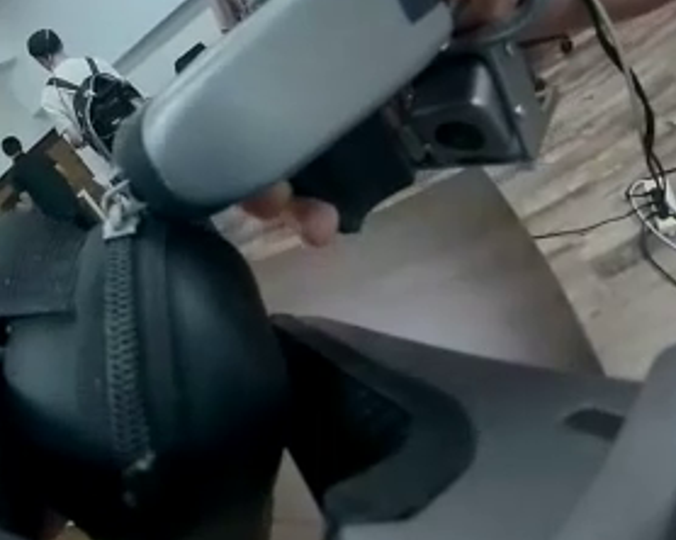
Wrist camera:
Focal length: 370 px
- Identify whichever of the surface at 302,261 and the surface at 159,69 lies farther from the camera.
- the surface at 159,69
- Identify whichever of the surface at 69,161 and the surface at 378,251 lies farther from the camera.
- the surface at 69,161
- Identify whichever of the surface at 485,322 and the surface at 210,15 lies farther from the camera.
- the surface at 210,15
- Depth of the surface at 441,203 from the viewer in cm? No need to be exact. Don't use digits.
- fifty-two centimetres
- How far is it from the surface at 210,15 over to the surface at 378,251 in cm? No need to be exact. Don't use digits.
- two hundred sixty-four centimetres
